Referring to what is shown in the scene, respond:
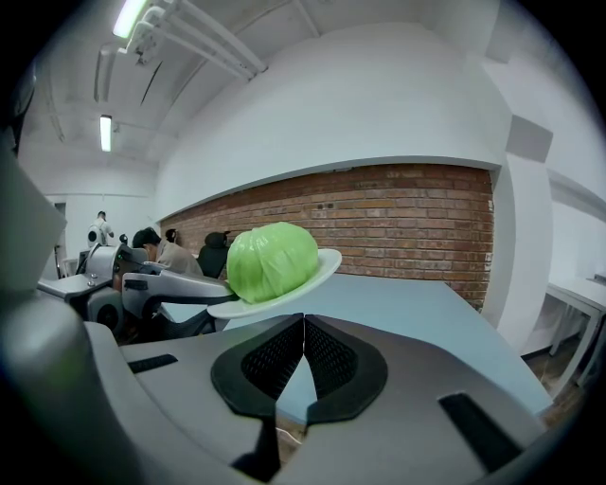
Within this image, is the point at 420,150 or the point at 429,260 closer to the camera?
the point at 420,150

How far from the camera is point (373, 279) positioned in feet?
2.447

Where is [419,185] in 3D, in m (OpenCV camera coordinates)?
(0.646, -0.323, 0.645)

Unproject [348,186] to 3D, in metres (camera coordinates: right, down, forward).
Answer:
(0.271, -0.349, 0.829)

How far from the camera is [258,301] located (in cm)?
9.4

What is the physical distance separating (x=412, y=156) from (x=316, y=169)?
0.537 meters

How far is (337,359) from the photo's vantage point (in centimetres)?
6.6

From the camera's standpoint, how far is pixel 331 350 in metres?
0.071

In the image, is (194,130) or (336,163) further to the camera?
(194,130)

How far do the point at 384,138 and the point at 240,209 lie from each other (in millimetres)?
1231

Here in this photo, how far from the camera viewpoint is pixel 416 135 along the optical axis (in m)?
0.520

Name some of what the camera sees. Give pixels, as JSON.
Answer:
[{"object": "tilted plate", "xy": [326, 263]}]

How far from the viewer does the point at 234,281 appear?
10.2 cm

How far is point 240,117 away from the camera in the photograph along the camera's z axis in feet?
3.348

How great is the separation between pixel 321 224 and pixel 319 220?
0.093ft

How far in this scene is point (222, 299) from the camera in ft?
0.351

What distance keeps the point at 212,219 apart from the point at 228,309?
5.753ft
